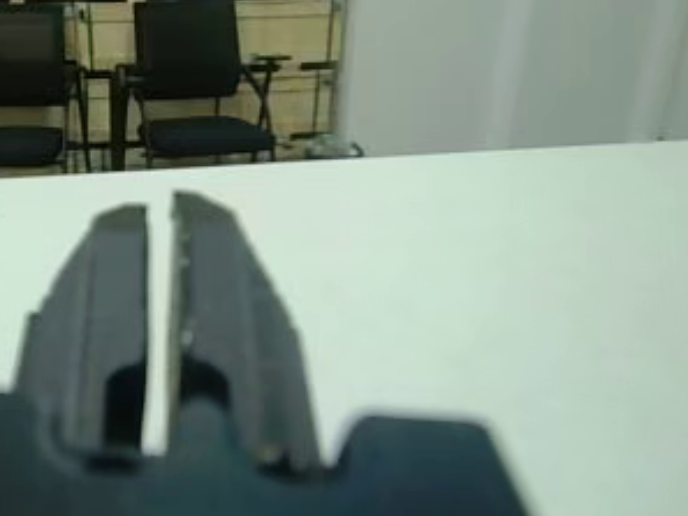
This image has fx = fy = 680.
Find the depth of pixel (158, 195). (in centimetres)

54.8 centimetres

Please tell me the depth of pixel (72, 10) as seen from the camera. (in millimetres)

2349 millimetres

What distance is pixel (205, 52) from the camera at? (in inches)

94.6 inches

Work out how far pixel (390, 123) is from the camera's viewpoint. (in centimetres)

264.6 centimetres

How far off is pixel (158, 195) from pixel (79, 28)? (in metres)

2.154 metres

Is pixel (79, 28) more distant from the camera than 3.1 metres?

Nope

